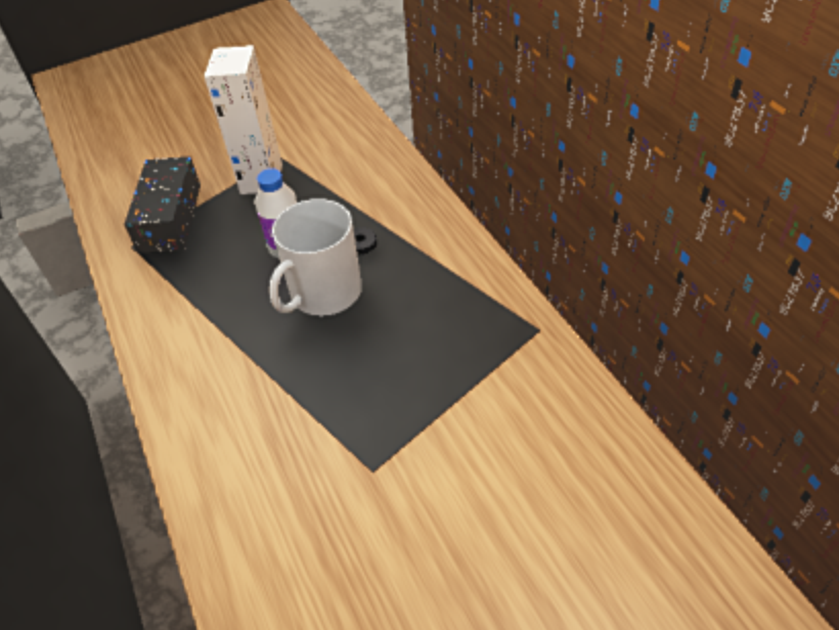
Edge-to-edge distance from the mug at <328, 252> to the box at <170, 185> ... 6.8 inches
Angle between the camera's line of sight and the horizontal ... 48°
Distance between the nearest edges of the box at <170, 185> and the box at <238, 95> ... 2.5 inches
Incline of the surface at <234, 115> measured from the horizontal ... 90°
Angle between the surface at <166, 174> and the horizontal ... 0°
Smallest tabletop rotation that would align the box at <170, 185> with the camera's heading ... 3°
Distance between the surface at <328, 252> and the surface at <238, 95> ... 10.8 inches
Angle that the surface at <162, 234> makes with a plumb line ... 0°
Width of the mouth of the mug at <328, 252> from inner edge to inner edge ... 3.5 inches
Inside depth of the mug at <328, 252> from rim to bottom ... 3.9 inches
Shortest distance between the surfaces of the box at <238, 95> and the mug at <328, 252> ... 6.6 inches
